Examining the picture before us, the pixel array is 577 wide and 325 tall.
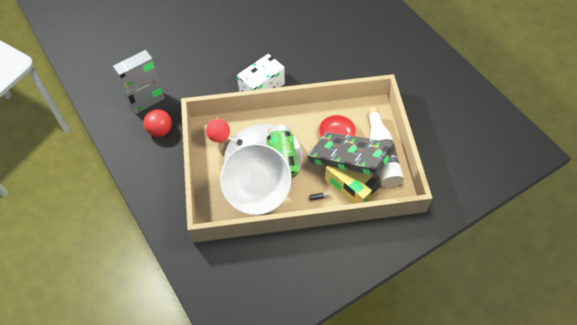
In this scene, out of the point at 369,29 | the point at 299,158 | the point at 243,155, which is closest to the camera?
the point at 243,155

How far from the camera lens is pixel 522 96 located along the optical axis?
2.627 metres

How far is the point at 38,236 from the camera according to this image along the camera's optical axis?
2.266 m

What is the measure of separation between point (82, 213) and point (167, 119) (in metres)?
1.008

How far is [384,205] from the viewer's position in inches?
53.87

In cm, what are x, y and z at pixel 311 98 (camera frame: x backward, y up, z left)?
(-160.0, 18.4, -6.6)

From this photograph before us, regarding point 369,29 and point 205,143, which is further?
point 369,29

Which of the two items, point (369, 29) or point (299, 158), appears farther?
point (369, 29)

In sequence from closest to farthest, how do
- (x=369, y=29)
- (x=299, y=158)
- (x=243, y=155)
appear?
(x=243, y=155), (x=299, y=158), (x=369, y=29)

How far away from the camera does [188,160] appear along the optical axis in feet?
4.704

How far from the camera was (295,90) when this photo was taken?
1.560 metres

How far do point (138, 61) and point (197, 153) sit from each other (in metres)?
0.289

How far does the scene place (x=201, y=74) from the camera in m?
1.683

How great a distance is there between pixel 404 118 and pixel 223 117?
0.509 metres

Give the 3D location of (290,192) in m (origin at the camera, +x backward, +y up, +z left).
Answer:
(-1.465, -0.079, -0.004)

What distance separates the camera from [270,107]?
1609 millimetres

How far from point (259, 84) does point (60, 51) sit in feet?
2.173

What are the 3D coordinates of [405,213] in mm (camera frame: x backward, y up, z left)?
(-1423, -129, -298)

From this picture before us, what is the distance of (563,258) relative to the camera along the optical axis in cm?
220.2

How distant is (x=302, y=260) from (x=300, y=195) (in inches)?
7.06

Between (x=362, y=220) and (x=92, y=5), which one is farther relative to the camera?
(x=92, y=5)

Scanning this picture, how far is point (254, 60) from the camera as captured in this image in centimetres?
171.1

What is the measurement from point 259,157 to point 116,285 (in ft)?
3.548
